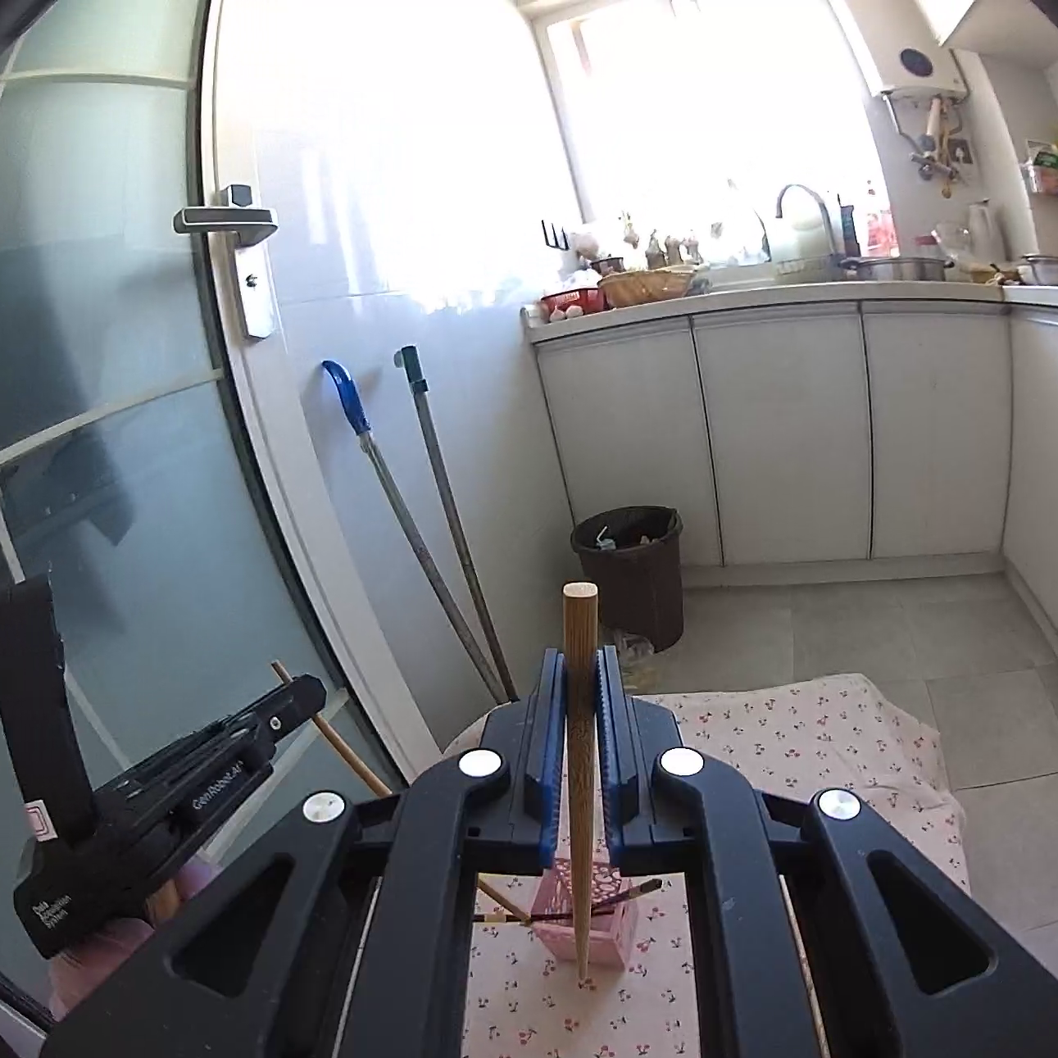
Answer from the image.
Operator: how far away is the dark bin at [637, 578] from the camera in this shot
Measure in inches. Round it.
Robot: I'd estimate 43 in.
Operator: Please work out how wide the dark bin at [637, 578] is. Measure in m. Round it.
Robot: About 0.21 m across.
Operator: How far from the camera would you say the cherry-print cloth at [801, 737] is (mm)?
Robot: Estimated at 528 mm.
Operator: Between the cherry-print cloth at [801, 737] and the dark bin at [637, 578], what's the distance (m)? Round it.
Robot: Just about 0.59 m.
